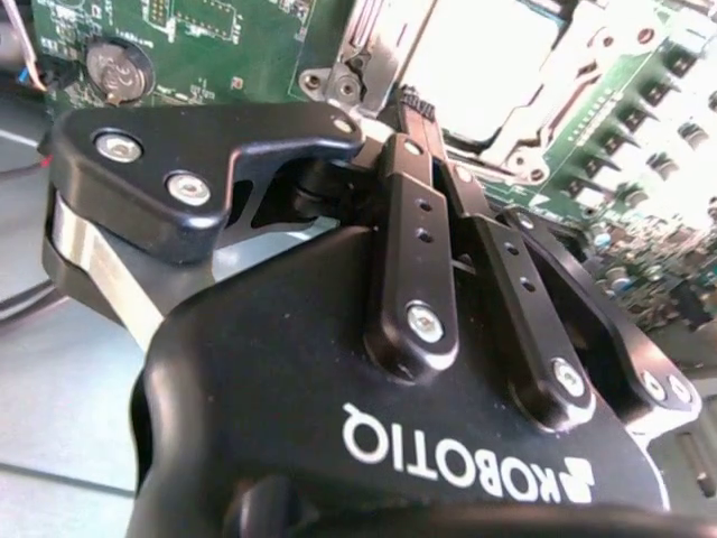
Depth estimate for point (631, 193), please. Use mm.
Close to 178 mm.

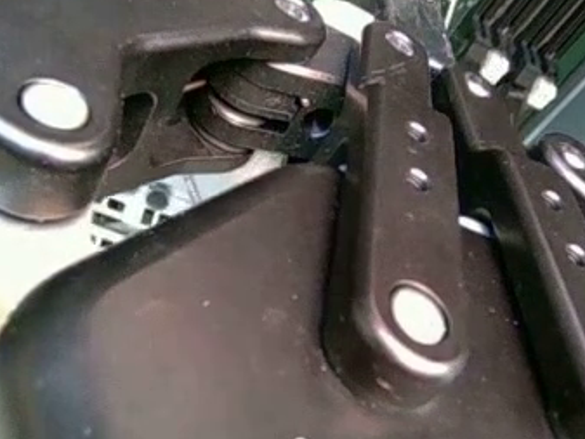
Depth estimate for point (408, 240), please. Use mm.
Close to 71 mm.

